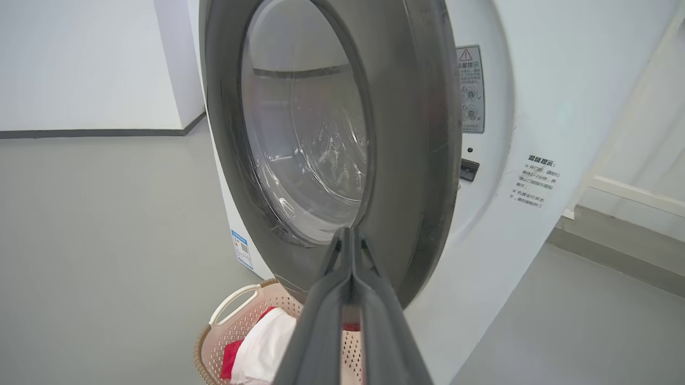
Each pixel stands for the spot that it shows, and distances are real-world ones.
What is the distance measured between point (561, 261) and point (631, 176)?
0.389 metres

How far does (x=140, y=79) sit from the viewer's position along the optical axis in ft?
4.580

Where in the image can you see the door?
[412, 133]

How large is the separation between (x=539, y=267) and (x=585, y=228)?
0.279 metres

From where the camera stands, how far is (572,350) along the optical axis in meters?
0.617

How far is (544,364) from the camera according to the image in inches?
23.22

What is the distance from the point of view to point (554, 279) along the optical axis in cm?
81.6

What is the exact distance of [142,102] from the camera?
1.447 meters

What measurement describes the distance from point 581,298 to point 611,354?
0.598 feet

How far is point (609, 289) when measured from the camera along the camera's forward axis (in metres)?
0.780

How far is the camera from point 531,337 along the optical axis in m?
0.647

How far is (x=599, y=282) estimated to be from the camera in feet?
2.651

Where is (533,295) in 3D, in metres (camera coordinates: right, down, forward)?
(0.571, 0.244, 0.761)

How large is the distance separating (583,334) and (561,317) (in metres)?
0.059

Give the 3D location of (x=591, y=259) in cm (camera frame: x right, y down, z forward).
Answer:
(89.3, 16.3, 89.7)
